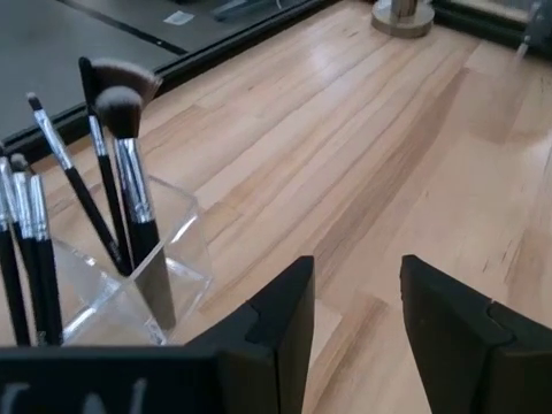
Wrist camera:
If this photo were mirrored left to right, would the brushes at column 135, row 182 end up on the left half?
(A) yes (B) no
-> (B) no
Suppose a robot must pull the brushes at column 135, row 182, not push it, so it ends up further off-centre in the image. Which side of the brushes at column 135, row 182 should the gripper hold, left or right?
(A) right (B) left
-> (B) left
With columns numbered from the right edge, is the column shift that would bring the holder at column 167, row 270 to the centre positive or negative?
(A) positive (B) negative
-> (B) negative
